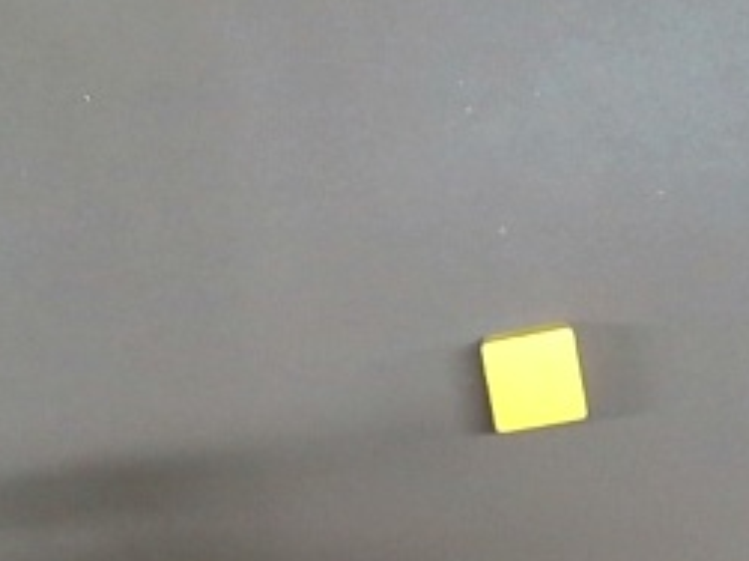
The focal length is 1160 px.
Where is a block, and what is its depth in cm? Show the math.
Position in the image: (535, 377)
Edges: (526, 332), (542, 426)
Size in the image = √((542 − 526)² + (426 − 332)²) = 95 px
Actual size ≈ 5.2 cm
Depth = focal length × actual size ÷ size in the image = 1160 × 5.2 ÷ 95 = 63.5 cm
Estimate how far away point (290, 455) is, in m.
0.679
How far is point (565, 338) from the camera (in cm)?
62.1
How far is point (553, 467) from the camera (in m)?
0.671
